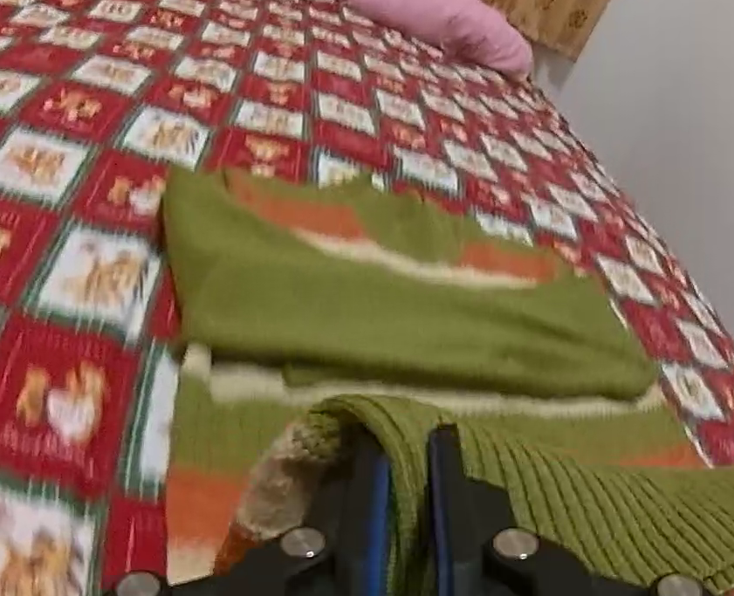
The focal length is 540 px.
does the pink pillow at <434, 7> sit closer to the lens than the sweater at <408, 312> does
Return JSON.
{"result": false}

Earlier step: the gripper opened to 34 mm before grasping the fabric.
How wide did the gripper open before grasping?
34 mm

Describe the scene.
A gripper is pinching part of a knitted garment that lies partly folded on a bed. The bed has a patterned cover, and there is a soft rounded item at the far end. A plain wall runs along the right side.

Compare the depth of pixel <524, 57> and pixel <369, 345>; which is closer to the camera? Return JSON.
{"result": "pixel <369, 345>"}

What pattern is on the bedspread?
Checked squares with cartoon animals

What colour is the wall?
Light grey or off-white

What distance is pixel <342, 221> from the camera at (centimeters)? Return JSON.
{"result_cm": 44.0}

